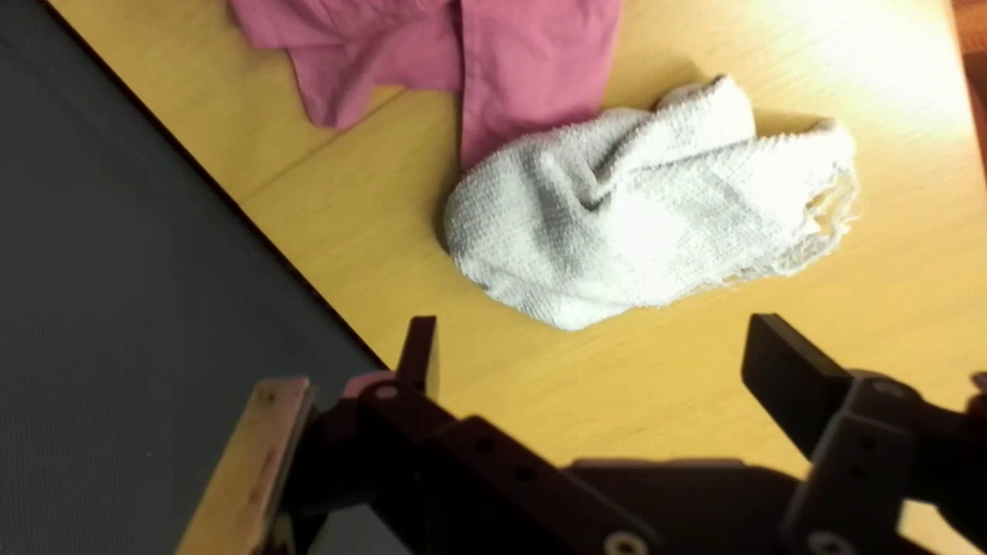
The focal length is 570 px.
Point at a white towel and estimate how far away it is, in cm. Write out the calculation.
Position in the image: (635, 209)
Edge pixels: (450, 254), (854, 150)
Apparent span = sqrt((854 - 450)^2 + (254 - 150)^2) = 417 px
Actual span: about 27.6 cm
Depth = focal length * actual span / apparent span = 570 * 27.6 / 417 = 37.7 cm
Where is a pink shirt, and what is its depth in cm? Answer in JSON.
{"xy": [509, 51], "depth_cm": 34.9}
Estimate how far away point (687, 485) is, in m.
0.087
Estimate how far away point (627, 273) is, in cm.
40.0
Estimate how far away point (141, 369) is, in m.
0.343
